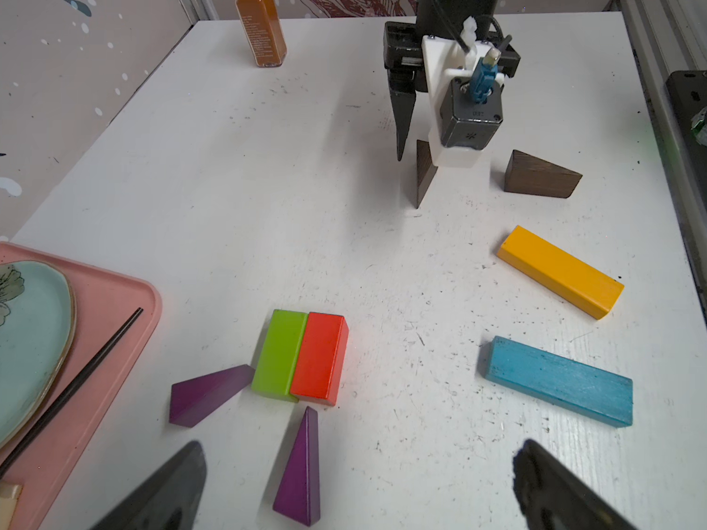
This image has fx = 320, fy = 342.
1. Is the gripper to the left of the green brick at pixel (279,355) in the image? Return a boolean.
false
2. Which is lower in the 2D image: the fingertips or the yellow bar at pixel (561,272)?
the fingertips
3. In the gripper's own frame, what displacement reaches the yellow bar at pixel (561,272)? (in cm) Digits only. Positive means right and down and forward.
(16.5, 2.7, 16.7)
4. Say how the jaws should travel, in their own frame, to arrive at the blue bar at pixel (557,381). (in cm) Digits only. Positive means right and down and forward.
(13.8, 7.3, 10.2)
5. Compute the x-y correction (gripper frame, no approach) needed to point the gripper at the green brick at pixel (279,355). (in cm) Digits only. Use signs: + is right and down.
(-6.0, 7.1)
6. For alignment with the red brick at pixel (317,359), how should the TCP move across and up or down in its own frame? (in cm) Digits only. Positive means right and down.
(-3.0, 7.0)
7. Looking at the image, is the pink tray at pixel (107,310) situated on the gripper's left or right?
left
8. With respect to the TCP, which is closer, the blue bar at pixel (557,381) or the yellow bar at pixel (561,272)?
blue bar
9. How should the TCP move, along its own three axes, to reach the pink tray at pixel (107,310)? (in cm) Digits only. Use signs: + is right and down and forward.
(-24.6, 8.2, 19.9)
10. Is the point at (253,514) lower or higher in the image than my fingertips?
lower
